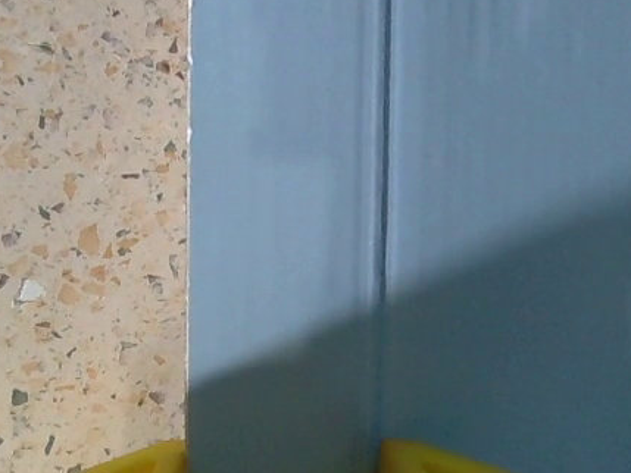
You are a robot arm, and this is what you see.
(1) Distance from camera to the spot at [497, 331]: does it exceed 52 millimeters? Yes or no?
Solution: Yes.
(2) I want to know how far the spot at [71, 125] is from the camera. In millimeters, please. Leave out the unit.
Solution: 101
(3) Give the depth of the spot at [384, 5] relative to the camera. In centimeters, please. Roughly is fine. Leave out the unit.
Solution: 9
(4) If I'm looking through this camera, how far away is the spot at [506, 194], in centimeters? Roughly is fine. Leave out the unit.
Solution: 11
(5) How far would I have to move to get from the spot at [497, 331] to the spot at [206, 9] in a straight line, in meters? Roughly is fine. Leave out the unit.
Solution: 0.08
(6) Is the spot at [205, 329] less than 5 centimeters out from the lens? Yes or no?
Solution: No.
